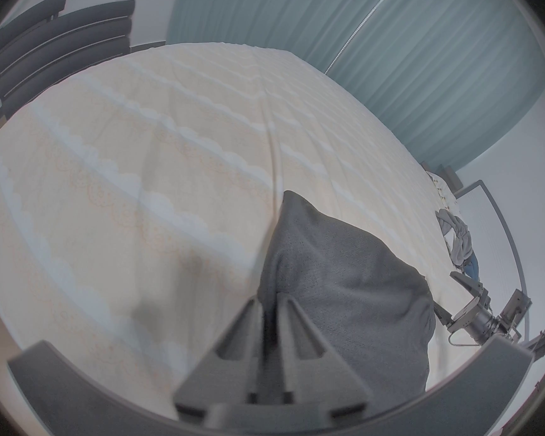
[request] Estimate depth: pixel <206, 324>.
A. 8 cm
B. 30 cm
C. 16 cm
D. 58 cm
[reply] A
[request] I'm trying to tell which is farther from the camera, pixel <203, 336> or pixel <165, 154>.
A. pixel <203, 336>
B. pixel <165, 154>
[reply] B
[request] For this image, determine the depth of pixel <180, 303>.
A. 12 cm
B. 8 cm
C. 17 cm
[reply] B
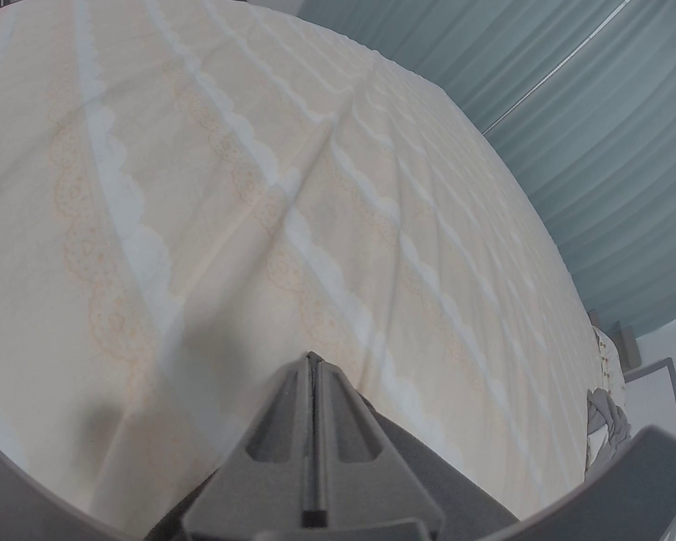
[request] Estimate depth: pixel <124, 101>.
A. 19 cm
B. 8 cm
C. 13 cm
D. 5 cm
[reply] B
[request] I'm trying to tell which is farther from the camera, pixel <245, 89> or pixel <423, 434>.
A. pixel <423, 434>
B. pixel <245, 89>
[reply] B
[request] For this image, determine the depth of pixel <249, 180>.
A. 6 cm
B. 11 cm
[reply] B
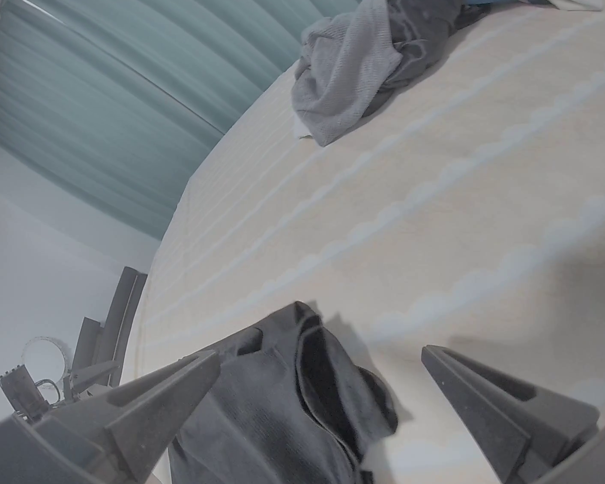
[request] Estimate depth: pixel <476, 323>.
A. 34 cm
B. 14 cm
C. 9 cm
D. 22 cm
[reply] C
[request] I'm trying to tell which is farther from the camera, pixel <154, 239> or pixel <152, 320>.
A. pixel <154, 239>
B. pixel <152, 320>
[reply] A
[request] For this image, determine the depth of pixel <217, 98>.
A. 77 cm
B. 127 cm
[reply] B
